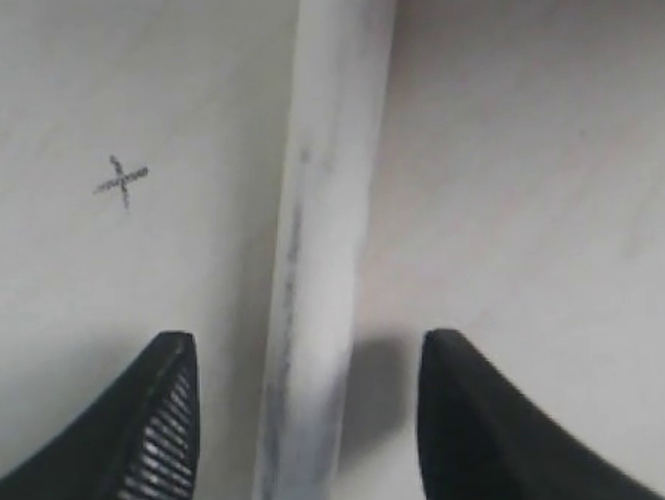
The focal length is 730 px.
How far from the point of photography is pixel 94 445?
0.083 metres

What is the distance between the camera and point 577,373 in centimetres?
12.8

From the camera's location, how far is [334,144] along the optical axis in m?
0.106

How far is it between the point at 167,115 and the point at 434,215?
46 millimetres

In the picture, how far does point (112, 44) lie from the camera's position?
113 mm

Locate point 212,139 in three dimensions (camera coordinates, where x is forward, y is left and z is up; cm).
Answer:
(11.7, 1.9, 1.8)

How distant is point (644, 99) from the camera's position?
0.111 metres

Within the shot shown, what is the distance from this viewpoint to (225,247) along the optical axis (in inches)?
4.87

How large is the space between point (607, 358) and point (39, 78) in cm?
10.4

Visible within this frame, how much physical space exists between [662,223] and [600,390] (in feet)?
0.099

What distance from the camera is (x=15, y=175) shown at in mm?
122

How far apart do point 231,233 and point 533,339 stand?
5.3cm

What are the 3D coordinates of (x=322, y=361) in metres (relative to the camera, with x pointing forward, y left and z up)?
(0.117, 0.002, -0.017)

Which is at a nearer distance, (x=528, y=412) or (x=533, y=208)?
(x=528, y=412)

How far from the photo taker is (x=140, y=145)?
11.9 centimetres

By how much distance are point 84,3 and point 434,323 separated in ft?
0.252

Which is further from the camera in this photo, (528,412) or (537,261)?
(537,261)

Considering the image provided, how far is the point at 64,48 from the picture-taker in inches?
4.47

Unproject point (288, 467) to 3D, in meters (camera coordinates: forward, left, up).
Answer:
(0.120, 0.007, -0.034)

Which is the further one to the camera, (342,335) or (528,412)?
(342,335)
